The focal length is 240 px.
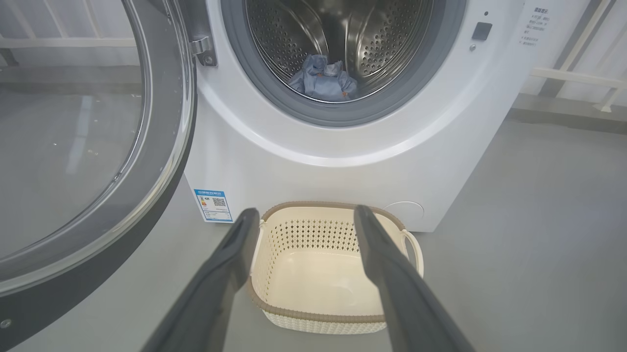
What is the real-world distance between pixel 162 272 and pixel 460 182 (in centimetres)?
62.7

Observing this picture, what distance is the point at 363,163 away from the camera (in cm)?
43.9

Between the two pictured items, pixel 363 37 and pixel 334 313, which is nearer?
pixel 334 313

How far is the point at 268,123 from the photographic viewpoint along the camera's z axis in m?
0.406

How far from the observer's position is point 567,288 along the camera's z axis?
0.474 m

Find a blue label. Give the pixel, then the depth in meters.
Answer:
(214,205), 0.526 meters

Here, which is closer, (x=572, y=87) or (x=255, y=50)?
(x=255, y=50)

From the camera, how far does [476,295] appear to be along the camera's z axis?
1.529 ft

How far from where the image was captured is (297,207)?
1.568 ft

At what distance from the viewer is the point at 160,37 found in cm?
23.6

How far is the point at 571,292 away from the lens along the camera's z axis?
18.38 inches

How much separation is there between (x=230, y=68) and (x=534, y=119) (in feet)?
4.598

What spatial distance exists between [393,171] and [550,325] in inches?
16.35

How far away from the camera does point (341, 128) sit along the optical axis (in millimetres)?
413

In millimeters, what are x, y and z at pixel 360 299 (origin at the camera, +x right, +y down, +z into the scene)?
(94, 250, 464)

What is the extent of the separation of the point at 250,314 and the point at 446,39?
0.547m

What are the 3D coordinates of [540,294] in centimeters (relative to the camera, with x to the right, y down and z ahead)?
(46.6, 25.2, 46.5)

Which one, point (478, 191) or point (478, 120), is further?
point (478, 191)
